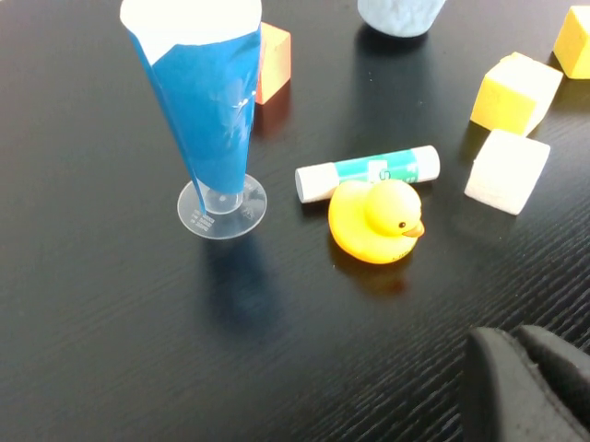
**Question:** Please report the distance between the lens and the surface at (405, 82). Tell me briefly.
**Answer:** It's roughly 16.3 in from the lens.

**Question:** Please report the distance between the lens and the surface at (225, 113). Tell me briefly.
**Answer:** It's roughly 9.7 in from the lens.

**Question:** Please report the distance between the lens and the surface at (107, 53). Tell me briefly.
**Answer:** It's roughly 17.2 in from the lens.

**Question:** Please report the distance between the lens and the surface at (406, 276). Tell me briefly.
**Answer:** It's roughly 11.9 in from the lens.

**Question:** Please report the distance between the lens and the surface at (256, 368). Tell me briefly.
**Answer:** It's roughly 10.6 in from the lens.

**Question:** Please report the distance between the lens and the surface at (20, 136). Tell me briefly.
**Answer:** It's roughly 14.7 in from the lens.

